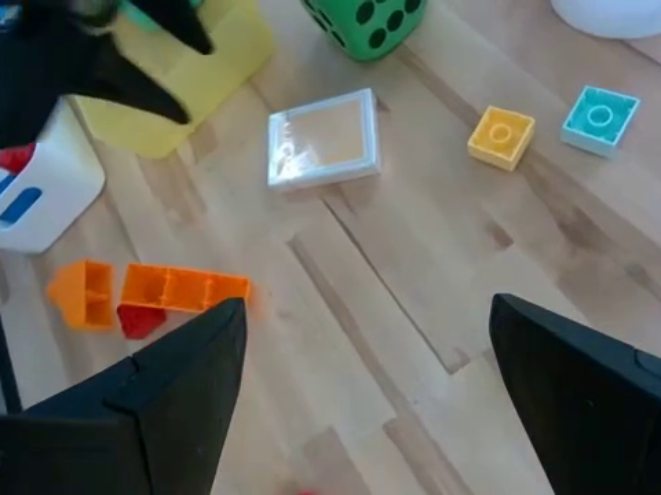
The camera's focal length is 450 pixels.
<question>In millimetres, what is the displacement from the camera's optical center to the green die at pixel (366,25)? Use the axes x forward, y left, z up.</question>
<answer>(331, -23, 162)</answer>
